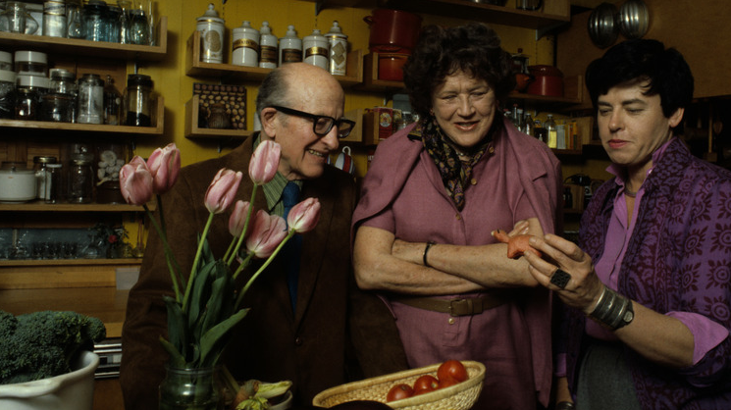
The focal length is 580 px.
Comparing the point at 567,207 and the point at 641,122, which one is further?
the point at 567,207

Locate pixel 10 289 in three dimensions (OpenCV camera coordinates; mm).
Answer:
(-1782, 426, 2941)

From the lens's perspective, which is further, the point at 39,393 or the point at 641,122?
the point at 641,122

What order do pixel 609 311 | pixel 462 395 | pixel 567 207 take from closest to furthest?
pixel 462 395
pixel 609 311
pixel 567 207

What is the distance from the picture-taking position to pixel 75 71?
3.05m

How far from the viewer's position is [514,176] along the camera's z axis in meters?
1.70

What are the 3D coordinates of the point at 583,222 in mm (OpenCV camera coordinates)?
(696, 55, 1860)

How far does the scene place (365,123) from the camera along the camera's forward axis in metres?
3.49

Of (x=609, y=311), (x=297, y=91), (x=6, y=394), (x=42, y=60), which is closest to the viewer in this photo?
(x=6, y=394)

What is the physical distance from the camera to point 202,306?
854 mm

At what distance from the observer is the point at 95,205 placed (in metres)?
2.88

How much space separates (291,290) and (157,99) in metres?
1.79

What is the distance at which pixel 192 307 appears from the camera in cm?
84

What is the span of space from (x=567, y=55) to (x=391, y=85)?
1.63 metres

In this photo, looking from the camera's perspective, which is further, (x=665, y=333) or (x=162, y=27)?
(x=162, y=27)

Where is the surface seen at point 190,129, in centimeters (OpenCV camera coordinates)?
(-92, -39, 307)

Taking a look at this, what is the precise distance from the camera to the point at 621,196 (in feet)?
5.62

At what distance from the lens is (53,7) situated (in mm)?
2826

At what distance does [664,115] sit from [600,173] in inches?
123

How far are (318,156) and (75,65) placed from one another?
2097 millimetres

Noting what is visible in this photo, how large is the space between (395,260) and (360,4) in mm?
2474

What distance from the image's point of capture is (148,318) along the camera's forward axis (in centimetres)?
118

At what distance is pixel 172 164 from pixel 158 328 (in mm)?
486
